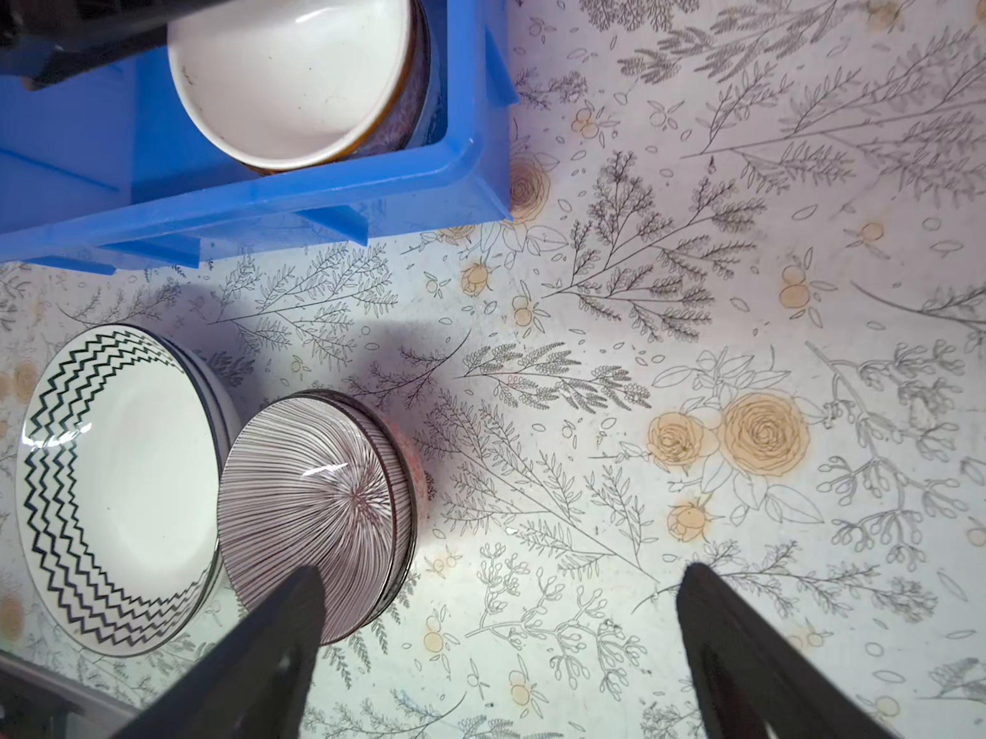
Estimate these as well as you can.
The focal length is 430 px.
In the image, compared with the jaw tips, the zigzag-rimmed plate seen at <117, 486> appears higher.
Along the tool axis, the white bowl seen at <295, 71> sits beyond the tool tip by 19.9 cm.
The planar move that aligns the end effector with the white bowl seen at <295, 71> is 10.4 cm left and 10.9 cm up.
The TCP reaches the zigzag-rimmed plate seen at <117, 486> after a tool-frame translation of 29.7 cm left, 15.3 cm down and 19.4 cm forward.
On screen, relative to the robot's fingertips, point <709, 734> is lower.
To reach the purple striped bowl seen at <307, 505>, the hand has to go left.
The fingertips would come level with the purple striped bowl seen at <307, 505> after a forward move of 13.3 cm.
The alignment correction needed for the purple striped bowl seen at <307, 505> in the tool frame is 11.6 cm left and 11.0 cm down.
